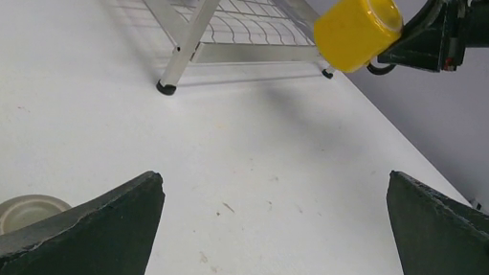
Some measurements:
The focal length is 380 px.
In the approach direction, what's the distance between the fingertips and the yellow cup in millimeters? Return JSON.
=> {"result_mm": 307}
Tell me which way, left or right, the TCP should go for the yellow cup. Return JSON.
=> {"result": "right"}
